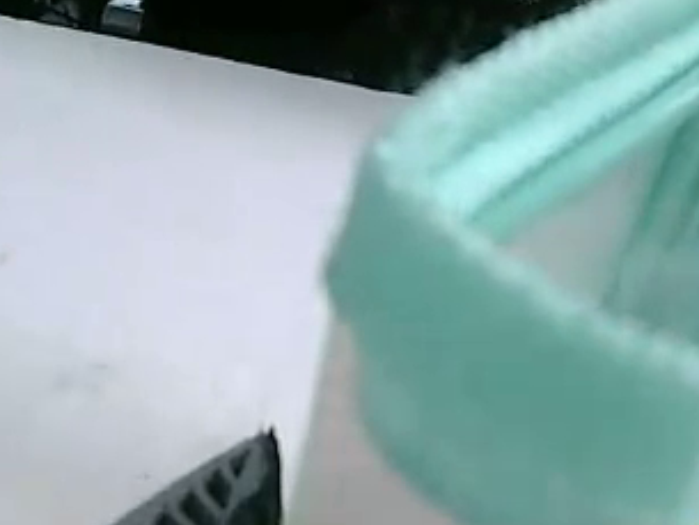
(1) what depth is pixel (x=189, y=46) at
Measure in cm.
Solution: Its depth is about 65.3 centimetres.
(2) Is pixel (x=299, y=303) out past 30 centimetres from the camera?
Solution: yes
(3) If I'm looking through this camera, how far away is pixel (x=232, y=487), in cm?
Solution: Depth: 12.2 centimetres.
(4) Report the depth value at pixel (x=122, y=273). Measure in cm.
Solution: It's about 35.3 centimetres away.
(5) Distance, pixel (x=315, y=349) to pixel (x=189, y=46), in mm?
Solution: Estimated: 359 millimetres.
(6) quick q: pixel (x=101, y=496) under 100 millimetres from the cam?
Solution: no
